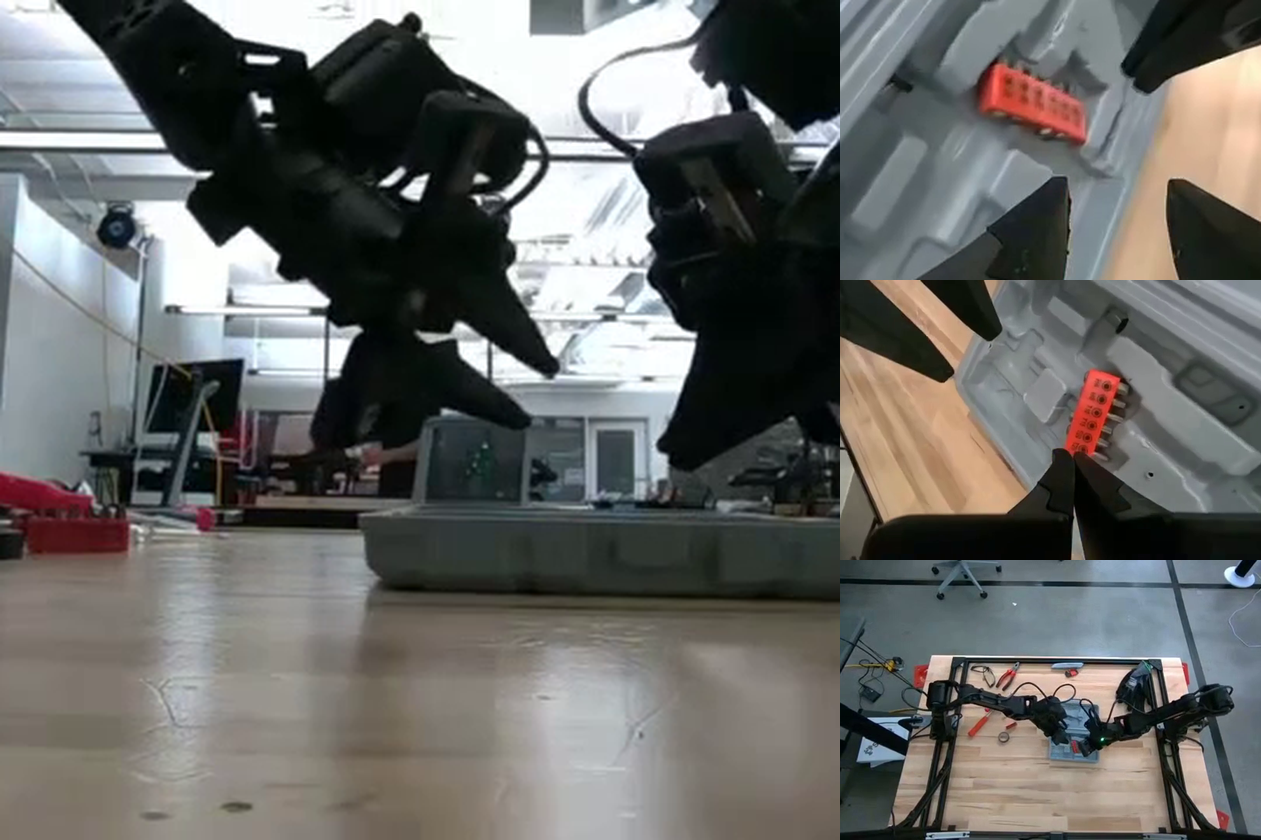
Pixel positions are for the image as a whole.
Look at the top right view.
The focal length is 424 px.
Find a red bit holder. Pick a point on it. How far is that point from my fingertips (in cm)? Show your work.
Where the fingertips would meet: at (1115, 194), depth ≈ 11.0 cm
Red bit holder: at (1035, 106), depth ≈ 16.7 cm
Ahead = object depth − fingertip depth = 16.7 − 11.0 = 5.7 cm
Right of the fingertips ≈ -2.7 cm
Down from the fingertips ≈ -2.5 cm
Distance = √(ahead² + right² + down²) = √(5.7² + (-2.7)² + (-2.5)²) = 6.8 cm
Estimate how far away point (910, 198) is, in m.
0.139
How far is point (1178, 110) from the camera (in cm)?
27.5
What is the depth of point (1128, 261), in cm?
23.1
